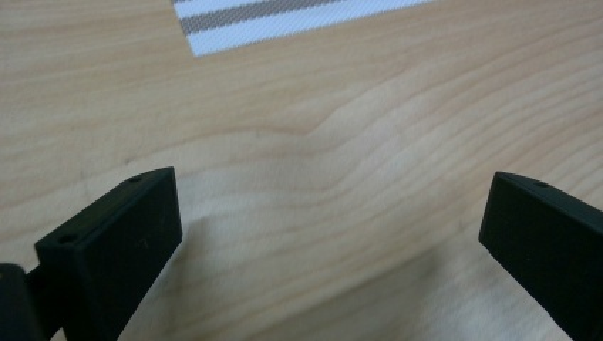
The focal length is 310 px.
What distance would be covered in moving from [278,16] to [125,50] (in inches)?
2.82

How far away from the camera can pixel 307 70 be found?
138 millimetres

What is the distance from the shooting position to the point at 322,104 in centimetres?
13.1

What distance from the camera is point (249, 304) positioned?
9.5 centimetres

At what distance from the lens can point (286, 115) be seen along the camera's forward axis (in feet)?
0.415

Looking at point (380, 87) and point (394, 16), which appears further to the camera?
point (394, 16)

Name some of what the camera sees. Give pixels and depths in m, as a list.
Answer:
- striped placemat (285, 22): 0.150 m

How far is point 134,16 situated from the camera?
0.144m

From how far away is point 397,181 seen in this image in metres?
0.118

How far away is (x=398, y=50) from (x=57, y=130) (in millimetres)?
149

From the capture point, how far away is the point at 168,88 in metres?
0.128

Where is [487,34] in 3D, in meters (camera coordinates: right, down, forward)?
(0.096, -0.071, 0.159)

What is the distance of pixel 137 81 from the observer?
0.419 feet

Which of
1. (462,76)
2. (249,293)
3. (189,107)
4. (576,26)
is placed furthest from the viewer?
(576,26)

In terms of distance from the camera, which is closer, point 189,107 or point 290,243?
point 290,243

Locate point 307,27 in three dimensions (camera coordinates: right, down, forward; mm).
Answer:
(3, -70, 150)

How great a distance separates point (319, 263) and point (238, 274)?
0.087 feet

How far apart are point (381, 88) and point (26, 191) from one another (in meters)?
0.140
